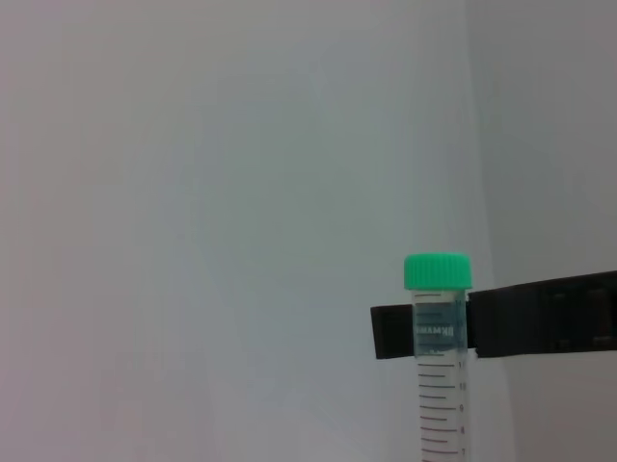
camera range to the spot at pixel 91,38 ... 32 cm
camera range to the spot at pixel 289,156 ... 44 cm
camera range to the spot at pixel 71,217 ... 31 cm
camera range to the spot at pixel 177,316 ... 35 cm
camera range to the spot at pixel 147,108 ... 35 cm
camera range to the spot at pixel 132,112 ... 34 cm
